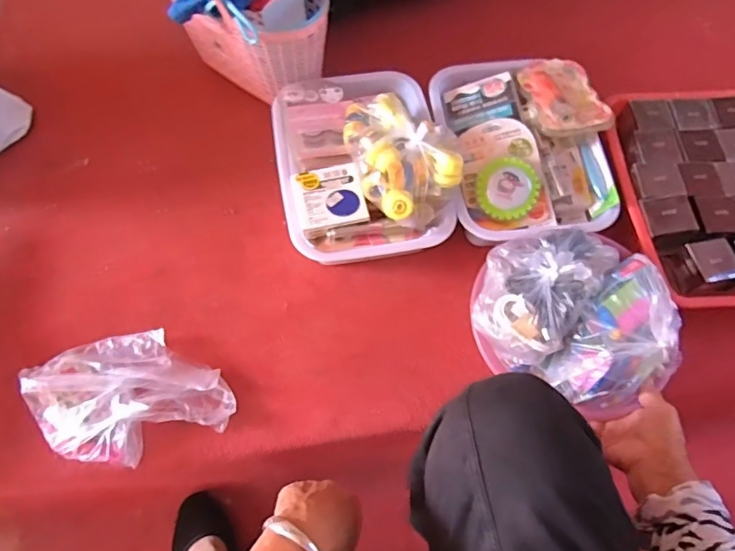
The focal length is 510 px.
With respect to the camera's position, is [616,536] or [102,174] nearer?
[616,536]

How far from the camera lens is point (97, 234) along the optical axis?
0.71 metres

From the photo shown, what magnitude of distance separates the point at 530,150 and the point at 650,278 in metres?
0.22

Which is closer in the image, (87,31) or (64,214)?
(64,214)

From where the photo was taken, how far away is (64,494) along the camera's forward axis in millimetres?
682

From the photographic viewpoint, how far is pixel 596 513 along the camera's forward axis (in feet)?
1.23

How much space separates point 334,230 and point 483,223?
20.1 centimetres

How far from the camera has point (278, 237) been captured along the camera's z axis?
0.71 metres

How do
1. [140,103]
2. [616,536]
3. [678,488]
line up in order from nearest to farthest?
[616,536] → [678,488] → [140,103]

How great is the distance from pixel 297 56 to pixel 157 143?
257 mm

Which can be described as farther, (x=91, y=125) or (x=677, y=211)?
(x=91, y=125)

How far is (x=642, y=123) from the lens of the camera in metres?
0.72

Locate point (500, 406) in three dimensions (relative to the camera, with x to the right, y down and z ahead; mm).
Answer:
(102, 102, 390)

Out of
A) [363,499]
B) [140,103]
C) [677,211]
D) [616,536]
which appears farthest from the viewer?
[140,103]

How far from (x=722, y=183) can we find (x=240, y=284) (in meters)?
0.65

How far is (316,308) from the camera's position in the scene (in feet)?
2.17

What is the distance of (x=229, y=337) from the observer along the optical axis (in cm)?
65.0

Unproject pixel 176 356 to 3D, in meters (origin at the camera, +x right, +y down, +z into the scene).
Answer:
(-0.244, 0.103, 0.628)

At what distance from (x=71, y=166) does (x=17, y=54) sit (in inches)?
11.08

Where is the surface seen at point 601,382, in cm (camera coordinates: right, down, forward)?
(25.0, 11.6, 54.7)

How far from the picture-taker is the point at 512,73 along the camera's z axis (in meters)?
0.74

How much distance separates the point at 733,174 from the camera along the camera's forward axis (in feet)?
2.25

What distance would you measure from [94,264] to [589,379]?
647 mm
